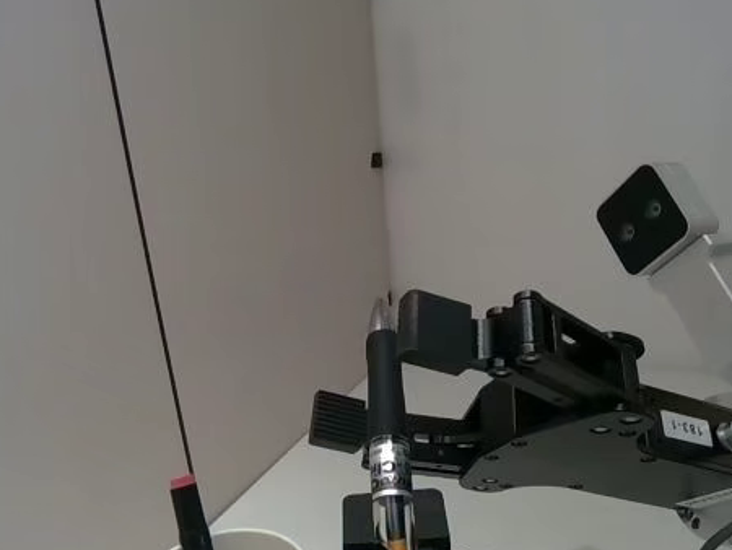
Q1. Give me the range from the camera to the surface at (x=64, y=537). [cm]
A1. 39.6 centimetres

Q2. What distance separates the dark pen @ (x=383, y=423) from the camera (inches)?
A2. 6.8 inches

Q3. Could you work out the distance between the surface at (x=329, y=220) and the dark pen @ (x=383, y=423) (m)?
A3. 0.534 metres

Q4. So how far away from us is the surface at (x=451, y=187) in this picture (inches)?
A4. 30.3 inches

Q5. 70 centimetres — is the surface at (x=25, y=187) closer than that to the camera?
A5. Yes

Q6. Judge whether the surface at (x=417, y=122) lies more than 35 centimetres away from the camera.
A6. Yes

